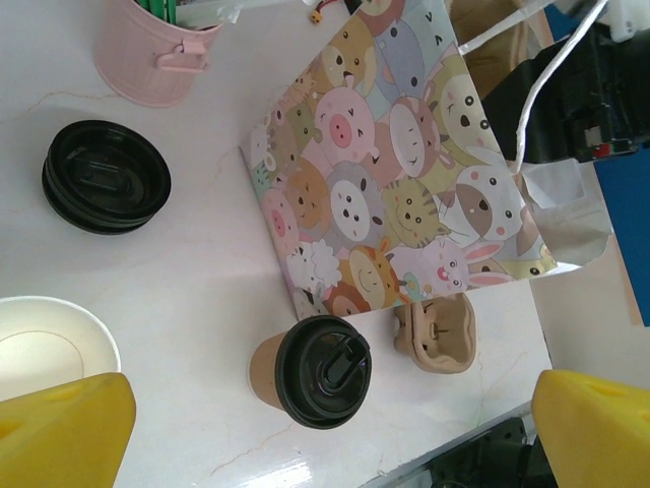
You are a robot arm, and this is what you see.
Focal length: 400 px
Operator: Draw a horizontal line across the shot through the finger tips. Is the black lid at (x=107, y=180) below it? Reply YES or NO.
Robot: NO
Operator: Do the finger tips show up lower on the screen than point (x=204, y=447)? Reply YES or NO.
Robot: NO
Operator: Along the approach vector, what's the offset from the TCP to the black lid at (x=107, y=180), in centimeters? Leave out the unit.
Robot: 24.4
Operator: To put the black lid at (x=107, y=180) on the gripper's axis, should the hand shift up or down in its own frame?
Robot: down
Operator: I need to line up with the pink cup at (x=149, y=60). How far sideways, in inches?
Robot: left by 6.0
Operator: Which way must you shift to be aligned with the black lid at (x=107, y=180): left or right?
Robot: left
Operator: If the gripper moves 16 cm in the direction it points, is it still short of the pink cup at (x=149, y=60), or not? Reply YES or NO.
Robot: YES
